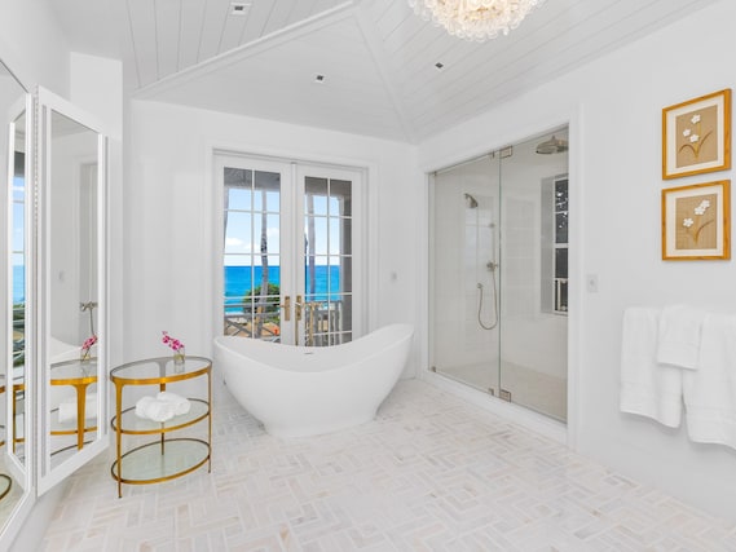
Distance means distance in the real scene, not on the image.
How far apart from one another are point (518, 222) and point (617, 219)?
824 millimetres

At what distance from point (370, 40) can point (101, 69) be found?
176cm

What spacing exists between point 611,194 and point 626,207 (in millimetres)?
118

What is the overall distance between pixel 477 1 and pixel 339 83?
1722 millimetres

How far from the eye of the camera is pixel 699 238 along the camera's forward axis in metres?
1.91

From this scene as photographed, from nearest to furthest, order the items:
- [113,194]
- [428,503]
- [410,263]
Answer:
[428,503] → [113,194] → [410,263]

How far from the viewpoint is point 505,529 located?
1.80m

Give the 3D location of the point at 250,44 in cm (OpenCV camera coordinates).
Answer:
(-76, -150, 264)

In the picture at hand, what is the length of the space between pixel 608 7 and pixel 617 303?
61.1 inches

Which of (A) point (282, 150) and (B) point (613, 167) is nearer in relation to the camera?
(B) point (613, 167)

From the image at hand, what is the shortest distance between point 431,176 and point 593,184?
190cm

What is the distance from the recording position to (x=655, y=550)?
1.66 meters

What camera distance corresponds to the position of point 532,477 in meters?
2.22

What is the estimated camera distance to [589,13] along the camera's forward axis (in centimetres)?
212

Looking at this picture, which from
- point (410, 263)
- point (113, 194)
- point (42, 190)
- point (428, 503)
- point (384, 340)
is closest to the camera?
point (42, 190)

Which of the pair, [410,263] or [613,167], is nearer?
[613,167]

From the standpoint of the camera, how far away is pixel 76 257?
1.97 metres

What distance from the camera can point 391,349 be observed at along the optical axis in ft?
9.62

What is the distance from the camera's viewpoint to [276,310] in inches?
145

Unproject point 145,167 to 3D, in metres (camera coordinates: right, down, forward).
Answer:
(-1.68, -0.82, 3.09)

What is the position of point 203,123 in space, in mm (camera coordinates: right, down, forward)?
(-1317, -1226, 3276)

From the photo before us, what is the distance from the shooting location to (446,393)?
3.68 m

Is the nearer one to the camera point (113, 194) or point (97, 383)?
point (97, 383)
